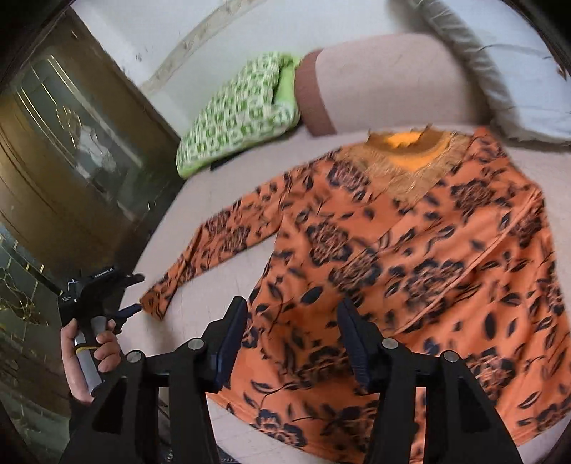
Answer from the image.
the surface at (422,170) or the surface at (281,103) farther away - the surface at (281,103)
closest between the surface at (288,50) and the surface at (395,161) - the surface at (395,161)
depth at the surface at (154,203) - 94.7 centimetres
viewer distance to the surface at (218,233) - 45.1 centimetres
